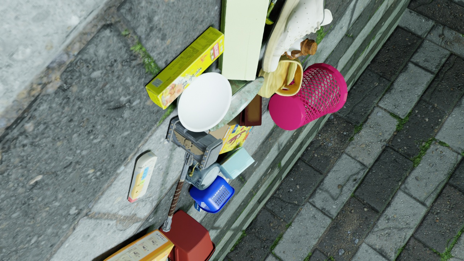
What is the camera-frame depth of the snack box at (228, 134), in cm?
83.2
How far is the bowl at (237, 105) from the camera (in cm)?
69.3
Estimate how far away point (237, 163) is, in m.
0.898
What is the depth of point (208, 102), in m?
0.565
